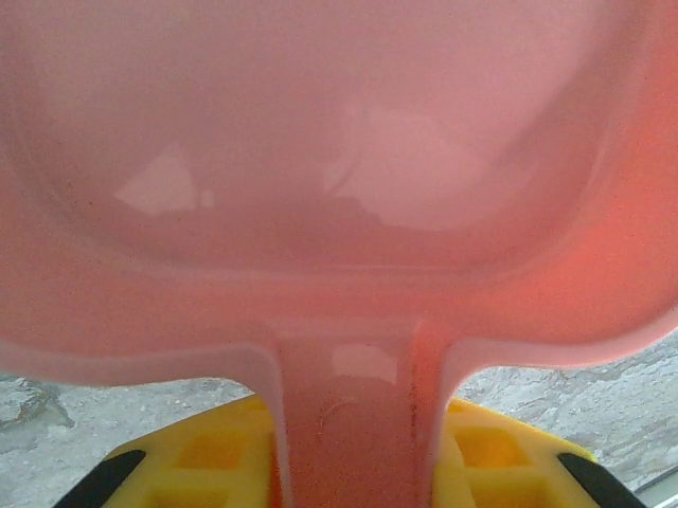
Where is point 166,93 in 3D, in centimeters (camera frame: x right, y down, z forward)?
(-3.6, -3.2, 8.3)

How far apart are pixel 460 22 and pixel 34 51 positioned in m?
0.083

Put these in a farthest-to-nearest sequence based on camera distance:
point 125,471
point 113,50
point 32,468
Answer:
point 32,468, point 113,50, point 125,471

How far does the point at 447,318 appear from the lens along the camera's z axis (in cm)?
7.2

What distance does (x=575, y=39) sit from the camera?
0.089m

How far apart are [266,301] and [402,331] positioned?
0.091ft

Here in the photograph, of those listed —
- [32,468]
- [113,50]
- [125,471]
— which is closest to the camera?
[125,471]

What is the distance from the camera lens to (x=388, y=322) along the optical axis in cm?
6.4

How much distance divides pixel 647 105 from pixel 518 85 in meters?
0.026

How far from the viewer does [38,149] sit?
0.081 meters

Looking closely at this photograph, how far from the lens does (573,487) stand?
2.17 inches

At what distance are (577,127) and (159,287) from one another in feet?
0.313

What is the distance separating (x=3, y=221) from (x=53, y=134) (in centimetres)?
2.0

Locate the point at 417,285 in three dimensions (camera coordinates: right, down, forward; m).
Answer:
(0.016, 0.006, 0.088)

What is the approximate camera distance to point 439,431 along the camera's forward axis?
6.1 centimetres

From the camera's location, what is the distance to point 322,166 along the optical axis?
9.0cm

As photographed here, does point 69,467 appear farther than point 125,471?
Yes

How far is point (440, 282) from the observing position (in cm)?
8.9

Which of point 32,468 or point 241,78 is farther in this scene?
point 32,468

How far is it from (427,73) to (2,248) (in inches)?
3.37

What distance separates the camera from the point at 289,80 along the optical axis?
0.278ft

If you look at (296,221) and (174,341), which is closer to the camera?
(174,341)

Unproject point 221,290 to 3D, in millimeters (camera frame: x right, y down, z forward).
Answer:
(-24, 7, 82)
